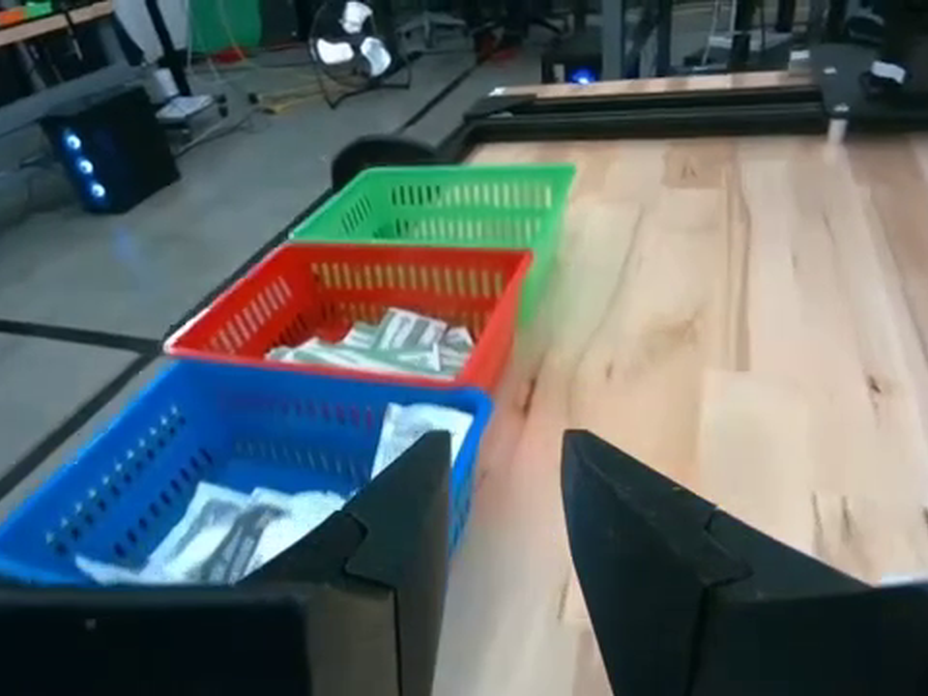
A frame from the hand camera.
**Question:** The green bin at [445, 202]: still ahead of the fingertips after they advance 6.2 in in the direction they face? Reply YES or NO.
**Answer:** YES

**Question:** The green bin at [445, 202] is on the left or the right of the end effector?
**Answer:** left

